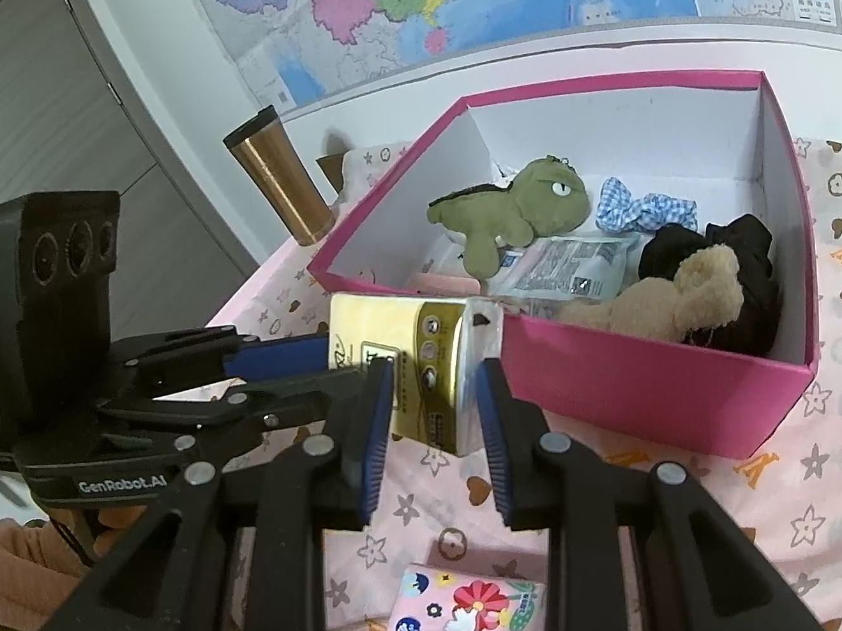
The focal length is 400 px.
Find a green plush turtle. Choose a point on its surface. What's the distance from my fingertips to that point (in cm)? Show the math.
Where the fingertips would meet: pixel (436, 381), depth: about 12.9 cm
Green plush turtle: pixel (544, 200), depth: about 29.0 cm
Ahead = object depth - fingertip depth = 29.0 - 12.9 = 16.1 cm
Right of the fingertips: about 8.4 cm
Down from the fingertips: about -9.2 cm
Total distance = sqrt(ahead^2 + right^2 + down^2) = sqrt(16.1^2 + 8.4^2 + (-9.2)^2) = 20.4 cm
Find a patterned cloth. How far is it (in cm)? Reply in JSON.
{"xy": [619, 212], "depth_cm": 24.9}
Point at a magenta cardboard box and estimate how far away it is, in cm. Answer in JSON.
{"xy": [708, 137], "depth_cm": 25.0}
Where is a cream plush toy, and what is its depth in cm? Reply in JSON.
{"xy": [704, 295], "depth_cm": 14.3}
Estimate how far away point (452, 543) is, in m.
0.18
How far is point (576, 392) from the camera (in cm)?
17.9
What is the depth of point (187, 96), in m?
0.90
